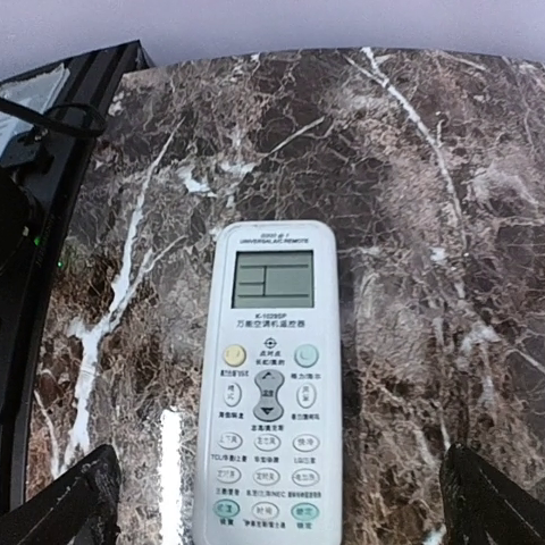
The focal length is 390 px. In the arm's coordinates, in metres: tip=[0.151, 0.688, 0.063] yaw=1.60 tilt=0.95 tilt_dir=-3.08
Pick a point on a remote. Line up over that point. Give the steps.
Remote: at (268, 487)
Where the gripper would land: (283, 470)
Offset right in the image ≈ -0.005 m
Offset up in the image ≈ -0.005 m
Image right, in the arm's axes = (cos(yaw), sin(yaw)) = (cos(1.60), sin(1.60)) = (-0.029, 1.000)
Image up, in the arm's axes = (-sin(yaw), cos(yaw)) = (-1.000, -0.029)
Move = offset right × image right + offset up × image up = -0.005 × (-0.029, 1.000) + (-0.005) × (-1.000, -0.029) = (0.005, -0.005) m
Goal = tip + move = (0.151, 0.688) + (0.005, -0.005) = (0.156, 0.683) m
Length of the move = √(0.005² + (-0.005)²) = 0.007 m
Lined up before the move (within 0.02 m)? 0.007 < 0.02, so yes
